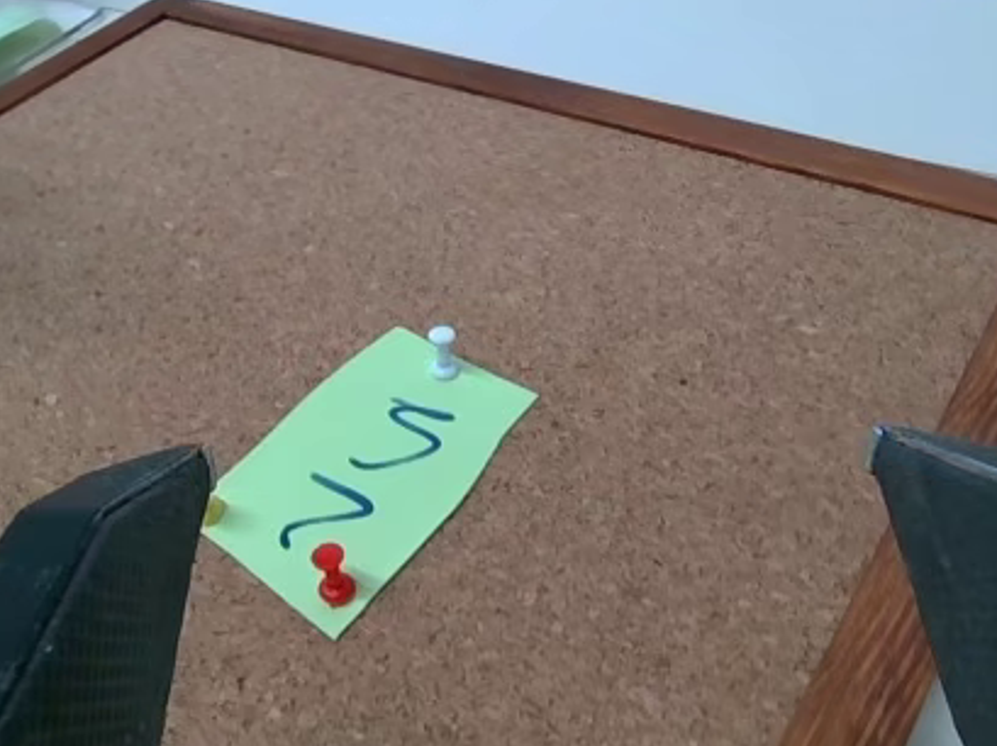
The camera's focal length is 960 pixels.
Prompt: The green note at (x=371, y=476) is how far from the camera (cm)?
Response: 22.0

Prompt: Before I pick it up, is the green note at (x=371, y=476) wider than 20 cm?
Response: Nope.

